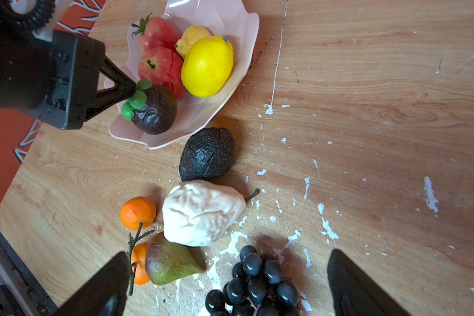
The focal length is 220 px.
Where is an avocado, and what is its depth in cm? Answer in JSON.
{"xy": [207, 155], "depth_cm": 24.5}
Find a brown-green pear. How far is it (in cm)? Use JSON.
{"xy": [170, 263], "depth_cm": 23.5}
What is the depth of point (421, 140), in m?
0.21
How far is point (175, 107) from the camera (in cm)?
28.1
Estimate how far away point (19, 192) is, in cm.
48.6
